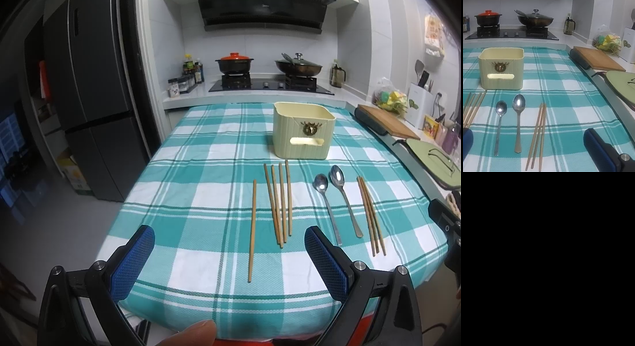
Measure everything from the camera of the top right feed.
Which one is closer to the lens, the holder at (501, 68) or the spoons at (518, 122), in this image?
the spoons
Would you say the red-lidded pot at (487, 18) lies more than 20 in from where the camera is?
Yes
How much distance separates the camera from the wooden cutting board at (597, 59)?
I'd estimate 68.9 cm.
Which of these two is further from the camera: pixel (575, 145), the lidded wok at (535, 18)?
the lidded wok at (535, 18)
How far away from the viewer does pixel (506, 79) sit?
45.6 cm from the camera.
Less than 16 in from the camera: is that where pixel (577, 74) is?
No
